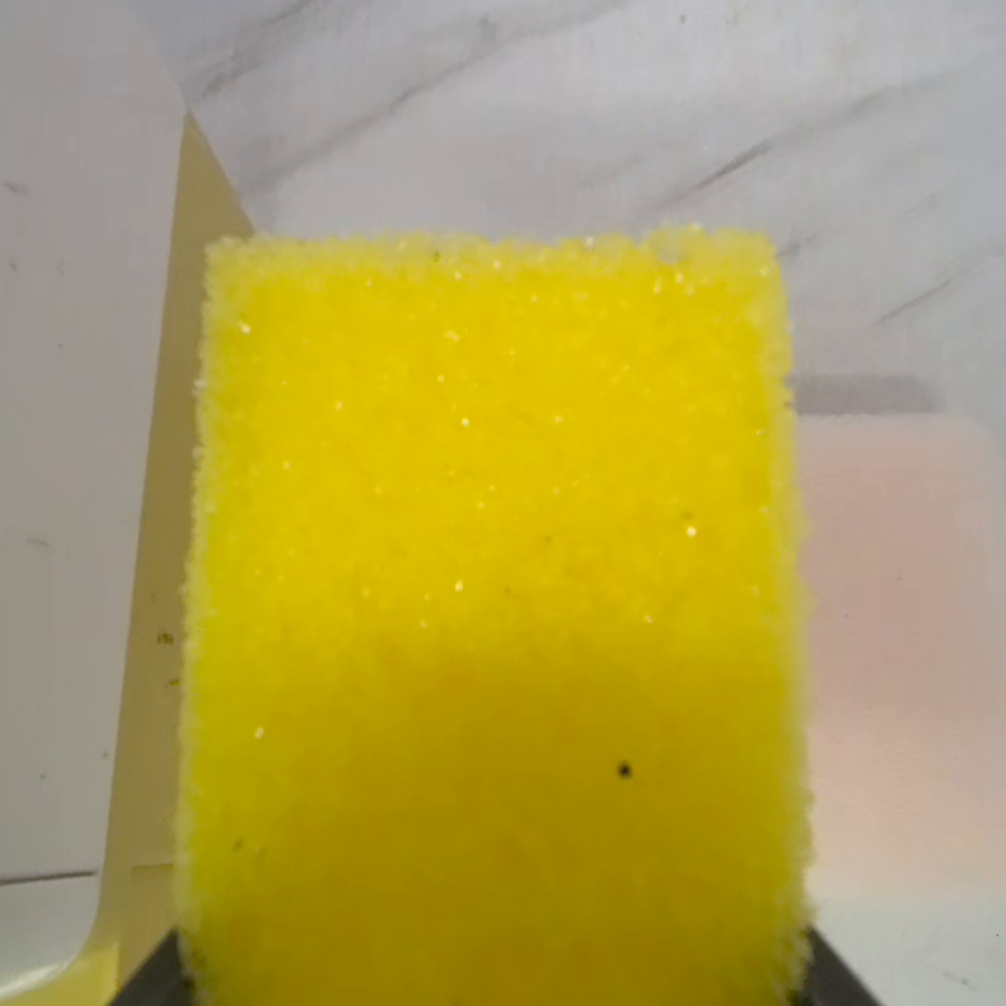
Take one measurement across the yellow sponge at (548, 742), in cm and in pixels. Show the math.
True size ≈ 6.4 cm
Endpoints: (183, 742), (803, 742)
Size in the image = 803 - 183 = 620 px
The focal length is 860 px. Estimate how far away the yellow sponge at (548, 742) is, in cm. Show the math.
Depth = focal length × true size / size in the image = 860 × 6.4 / 620 = 8.9 cm
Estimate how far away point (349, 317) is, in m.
0.10
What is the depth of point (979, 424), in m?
0.23
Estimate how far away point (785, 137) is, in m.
0.29
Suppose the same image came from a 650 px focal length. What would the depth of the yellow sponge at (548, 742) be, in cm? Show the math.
Depth = focal length × true size / size in the image = 650 × 6.4 / 620 = 6.7 cm
